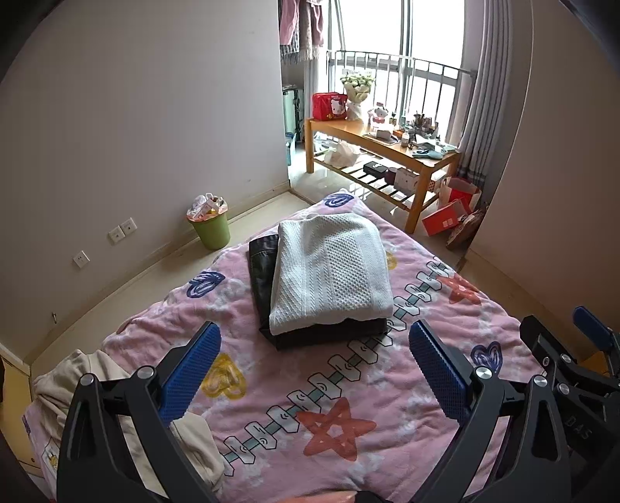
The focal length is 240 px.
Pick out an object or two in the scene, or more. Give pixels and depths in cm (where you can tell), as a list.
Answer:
- folded white sweater [329, 271]: 56.2 cm
- crumpled beige garment [79, 365]
- pink quilt [387, 387]: 48.5 cm
- folded black garment [263, 279]: 65.1 cm

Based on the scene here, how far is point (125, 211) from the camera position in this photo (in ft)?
3.457

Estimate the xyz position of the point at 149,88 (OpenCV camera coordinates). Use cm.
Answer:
(-81.1, -86.8, 74.9)

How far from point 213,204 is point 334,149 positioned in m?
1.041

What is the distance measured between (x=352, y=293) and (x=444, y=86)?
1767 millimetres

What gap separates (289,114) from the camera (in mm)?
2087

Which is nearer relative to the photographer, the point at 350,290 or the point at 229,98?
the point at 350,290

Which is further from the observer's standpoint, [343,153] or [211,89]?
[343,153]

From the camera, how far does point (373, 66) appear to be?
1.507 metres

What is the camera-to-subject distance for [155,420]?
0.182ft

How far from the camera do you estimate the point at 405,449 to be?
38.9 cm

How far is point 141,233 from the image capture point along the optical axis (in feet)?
3.966

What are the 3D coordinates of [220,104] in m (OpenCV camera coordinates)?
(-0.529, -0.909, 1.093)

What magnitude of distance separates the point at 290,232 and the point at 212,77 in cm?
109.1

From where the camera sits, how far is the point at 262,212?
1.666m

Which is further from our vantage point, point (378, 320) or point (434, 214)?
point (434, 214)

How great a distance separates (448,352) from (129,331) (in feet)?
2.503

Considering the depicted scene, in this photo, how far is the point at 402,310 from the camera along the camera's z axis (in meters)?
0.617
